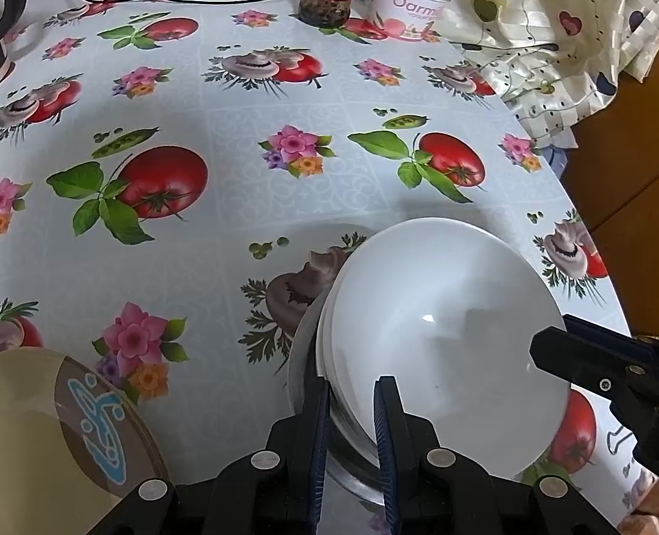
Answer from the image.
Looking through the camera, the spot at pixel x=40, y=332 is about 17.0 centimeters away.
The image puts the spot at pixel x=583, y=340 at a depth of 12.2 centimeters.
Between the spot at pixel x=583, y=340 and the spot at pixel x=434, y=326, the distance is 7.1 centimeters.
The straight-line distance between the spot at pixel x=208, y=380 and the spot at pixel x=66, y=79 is 34.2 centimeters.
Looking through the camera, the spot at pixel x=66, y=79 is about 27.0 centimeters away.
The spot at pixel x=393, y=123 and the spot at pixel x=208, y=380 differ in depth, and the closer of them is the spot at pixel x=208, y=380.
